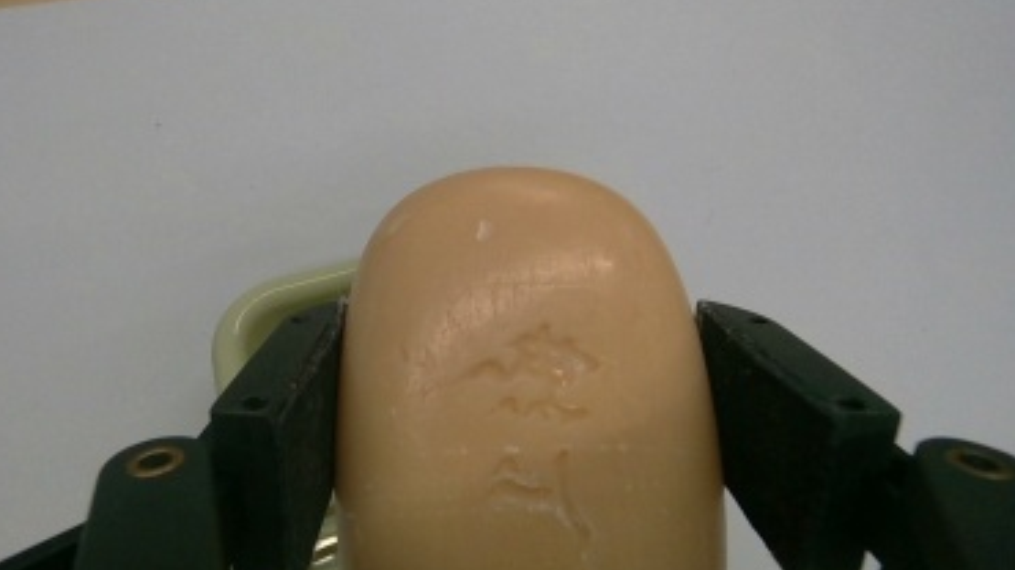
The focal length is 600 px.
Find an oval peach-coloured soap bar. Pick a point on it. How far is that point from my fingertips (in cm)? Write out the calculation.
Where the fingertips would meet: at (509, 349), depth ≈ 11.4 cm
Oval peach-coloured soap bar: at (528, 464), depth ≈ 7.4 cm
Forward = object depth − fingertip depth = 7.4 − 11.4 = -4.0 cm
Right of the fingertips ≈ -0.1 cm
Down from the fingertips ≈ 1.2 cm
Distance = √(forward² + right² + down²) = √((-4.0)² + (-0.1)² + 1.2²) = 4.2 cm
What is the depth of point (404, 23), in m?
0.267
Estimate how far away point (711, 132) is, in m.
0.245
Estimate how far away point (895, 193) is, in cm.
23.6
